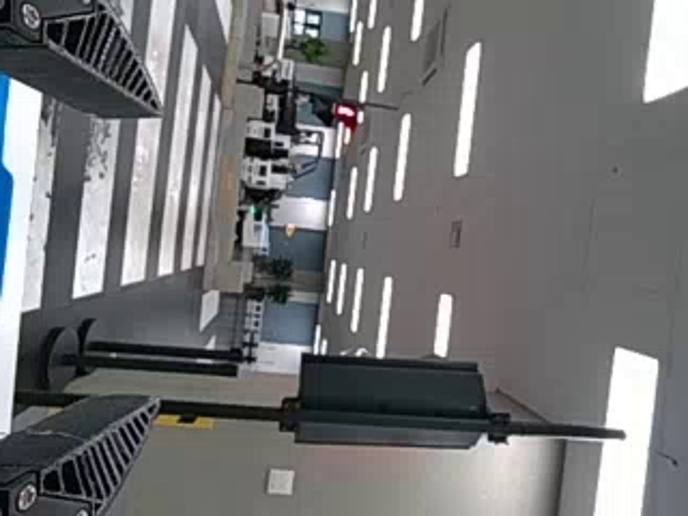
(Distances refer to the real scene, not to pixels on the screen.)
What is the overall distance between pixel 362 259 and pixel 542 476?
245.04 inches

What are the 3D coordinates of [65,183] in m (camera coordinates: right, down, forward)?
(-1.286, -0.344, 2.102)

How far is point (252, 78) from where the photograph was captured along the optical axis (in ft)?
24.08

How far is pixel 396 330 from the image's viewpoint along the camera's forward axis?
5958 millimetres

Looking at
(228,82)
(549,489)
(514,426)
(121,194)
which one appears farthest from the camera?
(228,82)

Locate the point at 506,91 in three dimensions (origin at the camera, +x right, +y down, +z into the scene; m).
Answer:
(1.266, -1.304, 3.644)

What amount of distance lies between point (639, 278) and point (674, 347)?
353 millimetres

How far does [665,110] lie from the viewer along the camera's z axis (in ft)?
6.88

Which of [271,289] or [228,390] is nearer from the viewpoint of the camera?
[228,390]

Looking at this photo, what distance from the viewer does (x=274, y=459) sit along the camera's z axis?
229.5 centimetres

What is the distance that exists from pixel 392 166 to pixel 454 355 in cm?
374.0

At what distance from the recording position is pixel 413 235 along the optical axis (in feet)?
18.60

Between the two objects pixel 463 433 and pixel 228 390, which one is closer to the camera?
pixel 463 433

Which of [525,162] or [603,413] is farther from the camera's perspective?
[525,162]

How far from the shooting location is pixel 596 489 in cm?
226.8

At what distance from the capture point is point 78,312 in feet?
7.87

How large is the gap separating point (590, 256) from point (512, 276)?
795mm

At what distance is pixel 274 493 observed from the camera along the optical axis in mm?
2281

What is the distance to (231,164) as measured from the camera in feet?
21.80

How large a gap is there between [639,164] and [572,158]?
0.54 m

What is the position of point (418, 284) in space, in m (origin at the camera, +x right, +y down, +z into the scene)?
(0.836, 0.303, 5.290)

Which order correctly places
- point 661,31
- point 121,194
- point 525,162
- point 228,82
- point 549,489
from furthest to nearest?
1. point 228,82
2. point 525,162
3. point 121,194
4. point 549,489
5. point 661,31

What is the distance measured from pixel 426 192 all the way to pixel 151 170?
3061mm
